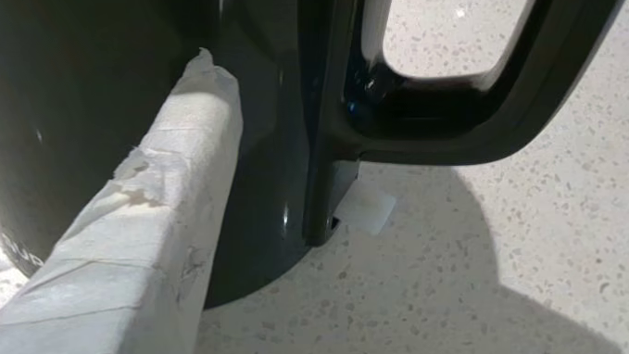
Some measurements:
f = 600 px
Input: For the log: distance between the point at (6,338) and the point at (217,5) in cm?
Output: 6.9 cm
Input: Let me check the distance from the point at (330,111) to the point at (173,187). Give it in cm.
Output: 7.1 cm
Input: How far away does the point at (190,151) sit from the point where this was shot in cm?
Output: 10.2 cm
Input: The point at (269,175) — depth in cm?
Output: 16.7 cm
